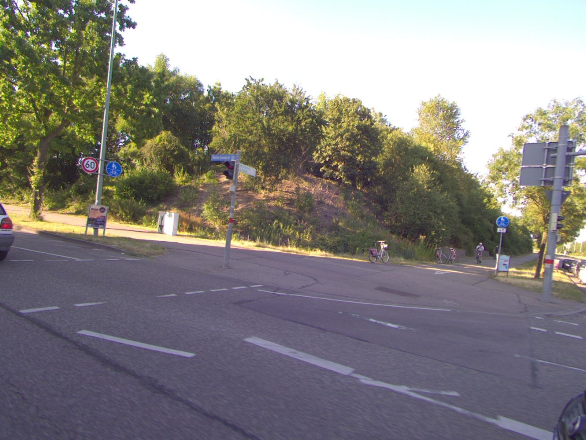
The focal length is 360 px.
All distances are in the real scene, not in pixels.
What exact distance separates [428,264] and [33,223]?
2166cm

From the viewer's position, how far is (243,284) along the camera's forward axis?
905cm

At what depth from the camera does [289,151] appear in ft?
93.1

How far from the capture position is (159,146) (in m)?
28.9

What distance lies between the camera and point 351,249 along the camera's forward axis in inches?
830

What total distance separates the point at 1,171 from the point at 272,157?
30.3m

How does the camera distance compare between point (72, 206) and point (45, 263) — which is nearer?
point (45, 263)

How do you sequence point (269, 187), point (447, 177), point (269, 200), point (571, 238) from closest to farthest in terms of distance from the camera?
point (269, 200) < point (269, 187) < point (447, 177) < point (571, 238)

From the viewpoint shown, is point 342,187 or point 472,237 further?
point 472,237

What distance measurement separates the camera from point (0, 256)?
24.6 feet

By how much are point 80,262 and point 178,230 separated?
42.8 feet

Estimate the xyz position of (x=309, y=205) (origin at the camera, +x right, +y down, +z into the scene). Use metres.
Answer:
(1.13, -0.93, 24.90)

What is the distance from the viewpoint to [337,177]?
36.6 metres

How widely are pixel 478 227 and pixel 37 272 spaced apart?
66.0 meters

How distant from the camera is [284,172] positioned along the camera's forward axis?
28.6 metres

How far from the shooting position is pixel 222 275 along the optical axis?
10065 mm

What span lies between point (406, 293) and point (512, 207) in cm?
1276

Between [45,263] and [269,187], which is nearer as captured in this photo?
[45,263]

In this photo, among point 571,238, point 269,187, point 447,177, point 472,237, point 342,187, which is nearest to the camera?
point 269,187

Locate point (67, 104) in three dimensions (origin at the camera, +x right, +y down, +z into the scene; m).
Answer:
(-10.60, -5.23, 17.29)

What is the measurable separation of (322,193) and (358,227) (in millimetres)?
6414

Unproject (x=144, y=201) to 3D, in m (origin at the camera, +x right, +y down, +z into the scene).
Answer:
(-10.59, -1.29, 25.96)

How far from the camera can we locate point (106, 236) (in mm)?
15099
